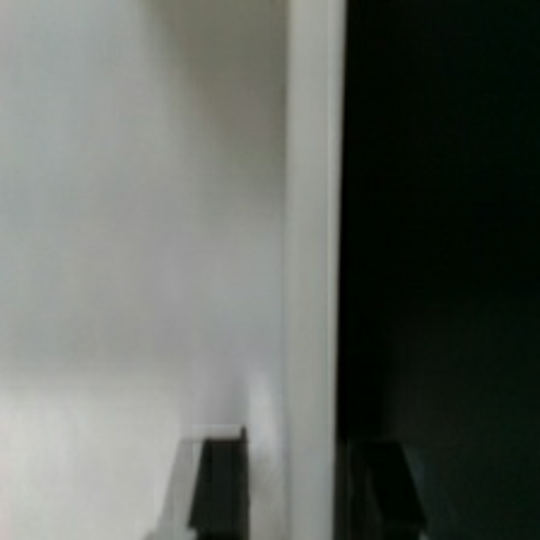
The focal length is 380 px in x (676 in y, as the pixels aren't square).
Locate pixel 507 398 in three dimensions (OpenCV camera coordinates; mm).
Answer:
(55, 18, 91)

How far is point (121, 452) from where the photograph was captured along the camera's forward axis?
78 mm

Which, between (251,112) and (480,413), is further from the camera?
(480,413)

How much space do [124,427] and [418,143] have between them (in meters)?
0.069

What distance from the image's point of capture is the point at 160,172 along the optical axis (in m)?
0.071

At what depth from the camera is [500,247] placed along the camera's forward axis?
85 millimetres

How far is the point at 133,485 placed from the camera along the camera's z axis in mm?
79

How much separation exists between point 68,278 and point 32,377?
0.048ft

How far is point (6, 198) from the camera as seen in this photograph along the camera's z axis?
7.5 cm

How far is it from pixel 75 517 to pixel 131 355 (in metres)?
0.024

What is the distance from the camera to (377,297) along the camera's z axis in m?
0.086

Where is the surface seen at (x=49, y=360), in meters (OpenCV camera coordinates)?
(-0.044, 0.011, 0.076)

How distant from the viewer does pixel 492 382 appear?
9.0 centimetres

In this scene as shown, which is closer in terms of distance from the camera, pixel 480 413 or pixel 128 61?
pixel 128 61

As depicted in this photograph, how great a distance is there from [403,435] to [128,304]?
6.4cm

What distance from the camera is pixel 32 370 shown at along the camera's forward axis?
7.6cm

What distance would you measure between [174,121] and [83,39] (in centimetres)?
1.9

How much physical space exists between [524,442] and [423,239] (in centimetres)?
4.0

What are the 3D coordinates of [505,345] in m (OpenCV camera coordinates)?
(0.053, 0.010, 0.088)

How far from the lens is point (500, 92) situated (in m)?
0.079

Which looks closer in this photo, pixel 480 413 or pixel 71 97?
pixel 71 97
